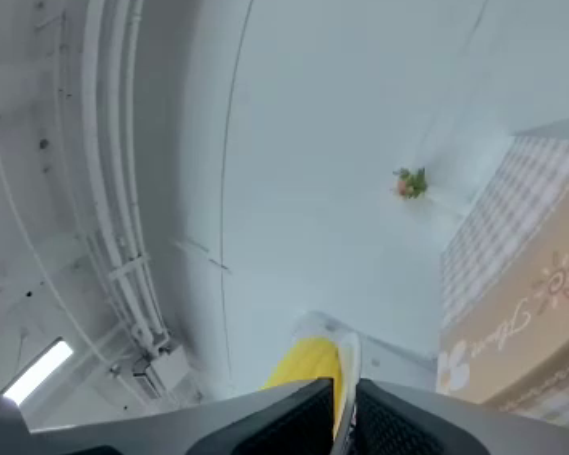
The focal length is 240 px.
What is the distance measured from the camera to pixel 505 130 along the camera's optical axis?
0.617 metres

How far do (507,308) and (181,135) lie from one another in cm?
188.8

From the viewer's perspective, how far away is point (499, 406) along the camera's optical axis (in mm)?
224

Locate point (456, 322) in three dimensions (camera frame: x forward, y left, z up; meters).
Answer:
(0.484, -0.429, -0.242)

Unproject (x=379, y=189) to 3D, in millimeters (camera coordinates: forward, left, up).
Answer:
(1006, -405, 173)

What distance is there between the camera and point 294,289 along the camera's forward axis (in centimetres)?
153.7

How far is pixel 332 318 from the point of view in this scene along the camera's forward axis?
1.469 m

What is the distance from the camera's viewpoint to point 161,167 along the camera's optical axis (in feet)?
6.076

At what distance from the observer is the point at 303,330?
1469mm

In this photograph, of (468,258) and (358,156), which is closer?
(468,258)

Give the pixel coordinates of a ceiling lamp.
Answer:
(39, 369)

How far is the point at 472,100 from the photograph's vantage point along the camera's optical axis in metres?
0.653

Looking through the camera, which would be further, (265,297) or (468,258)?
(265,297)

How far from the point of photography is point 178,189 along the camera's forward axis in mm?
1824

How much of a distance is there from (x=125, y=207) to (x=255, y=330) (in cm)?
141.0

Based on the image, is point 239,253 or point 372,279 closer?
point 372,279

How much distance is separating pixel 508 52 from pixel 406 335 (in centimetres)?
148.1

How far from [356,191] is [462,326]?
750mm
